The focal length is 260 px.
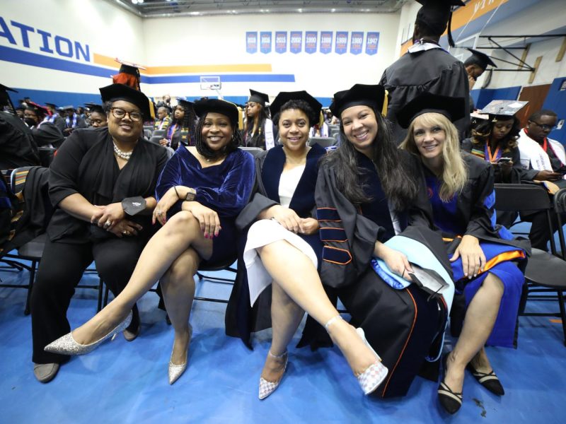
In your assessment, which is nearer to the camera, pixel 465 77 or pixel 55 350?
pixel 55 350

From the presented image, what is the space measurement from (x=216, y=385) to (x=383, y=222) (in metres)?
1.38

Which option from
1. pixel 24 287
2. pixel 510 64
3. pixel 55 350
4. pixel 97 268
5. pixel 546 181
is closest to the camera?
pixel 55 350

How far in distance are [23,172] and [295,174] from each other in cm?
203

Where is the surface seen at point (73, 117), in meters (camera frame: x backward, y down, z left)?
(-9.31, -3.46, 7.69)

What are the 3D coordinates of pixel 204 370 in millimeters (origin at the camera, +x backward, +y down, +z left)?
(-1600, 983, 492)

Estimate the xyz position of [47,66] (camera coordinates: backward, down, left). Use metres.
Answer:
(-9.56, -5.49, 8.92)

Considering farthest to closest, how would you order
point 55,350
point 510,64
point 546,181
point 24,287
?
point 510,64 > point 546,181 > point 24,287 > point 55,350

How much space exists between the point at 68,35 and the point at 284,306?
1469cm

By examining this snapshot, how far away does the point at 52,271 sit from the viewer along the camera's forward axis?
1.51 meters

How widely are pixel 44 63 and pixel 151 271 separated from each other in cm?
1289

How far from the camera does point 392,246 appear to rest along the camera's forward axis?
1.47m

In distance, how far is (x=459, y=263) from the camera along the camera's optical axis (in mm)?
1532

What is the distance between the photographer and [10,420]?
4.09 ft

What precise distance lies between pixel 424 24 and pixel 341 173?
5.16 feet

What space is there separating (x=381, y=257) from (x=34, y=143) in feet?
11.7

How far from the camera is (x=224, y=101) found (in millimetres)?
1759

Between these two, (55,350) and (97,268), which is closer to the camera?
(55,350)

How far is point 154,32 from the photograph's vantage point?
15.1 m

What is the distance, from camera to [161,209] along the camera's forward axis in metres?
1.57

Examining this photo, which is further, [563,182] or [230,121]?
[563,182]

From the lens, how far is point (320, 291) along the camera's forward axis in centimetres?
129

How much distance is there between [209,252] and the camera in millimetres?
1608
